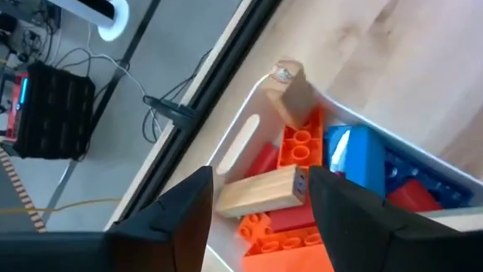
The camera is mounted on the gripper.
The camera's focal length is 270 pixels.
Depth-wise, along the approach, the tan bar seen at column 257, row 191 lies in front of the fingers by eight centimetres.
